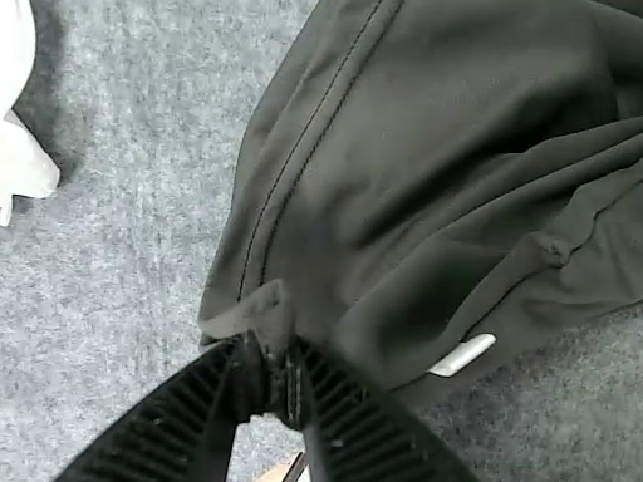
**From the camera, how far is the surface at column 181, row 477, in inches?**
about 3in

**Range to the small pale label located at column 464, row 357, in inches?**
about 7in

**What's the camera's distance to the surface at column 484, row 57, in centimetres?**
about 19cm

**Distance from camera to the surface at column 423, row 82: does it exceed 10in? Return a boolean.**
false

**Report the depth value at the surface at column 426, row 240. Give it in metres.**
about 0.19m

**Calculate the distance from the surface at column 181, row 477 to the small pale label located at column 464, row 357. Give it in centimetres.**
about 12cm

